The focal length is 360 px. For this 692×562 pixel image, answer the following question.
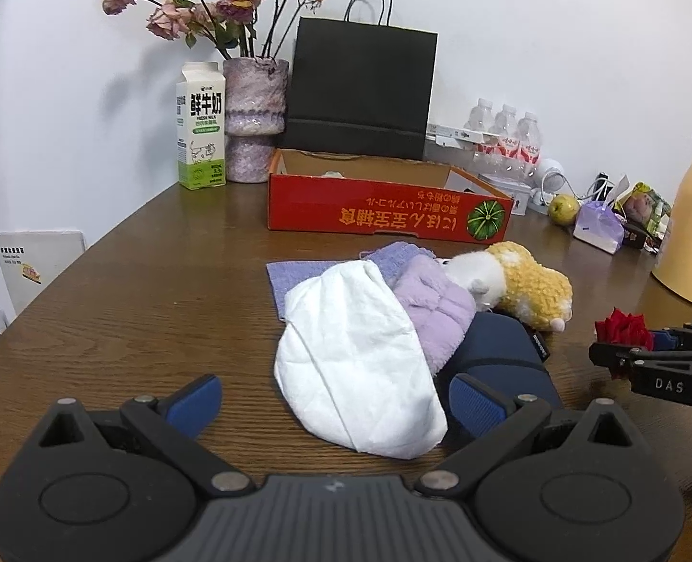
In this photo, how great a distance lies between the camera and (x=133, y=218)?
1.425ft

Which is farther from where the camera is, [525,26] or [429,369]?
[525,26]

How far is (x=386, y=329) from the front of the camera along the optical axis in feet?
0.609

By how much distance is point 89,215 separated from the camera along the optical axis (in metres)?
0.735

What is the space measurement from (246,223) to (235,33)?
1.227 feet

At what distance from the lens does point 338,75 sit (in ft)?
1.815

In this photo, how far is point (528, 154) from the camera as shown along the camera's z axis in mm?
687

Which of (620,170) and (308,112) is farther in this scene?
(620,170)

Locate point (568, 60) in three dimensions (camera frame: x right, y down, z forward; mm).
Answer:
(542, -535, 616)

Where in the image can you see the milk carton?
[201,125]

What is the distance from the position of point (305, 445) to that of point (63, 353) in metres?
0.188

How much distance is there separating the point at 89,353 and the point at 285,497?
226mm

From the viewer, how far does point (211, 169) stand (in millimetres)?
580

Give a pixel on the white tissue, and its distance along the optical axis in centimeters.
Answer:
(357, 367), 18.1 centimeters

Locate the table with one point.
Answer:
(146, 295)

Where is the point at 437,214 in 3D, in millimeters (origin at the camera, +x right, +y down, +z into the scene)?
(116, -84, 439)

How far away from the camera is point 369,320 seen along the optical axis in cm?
18.8

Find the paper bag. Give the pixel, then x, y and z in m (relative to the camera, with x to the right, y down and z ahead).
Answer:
[362, 85], at (0.030, -0.344, 0.562)

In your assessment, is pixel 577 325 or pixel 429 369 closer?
pixel 429 369

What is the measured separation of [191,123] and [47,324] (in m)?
0.425

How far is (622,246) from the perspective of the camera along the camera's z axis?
0.620 m
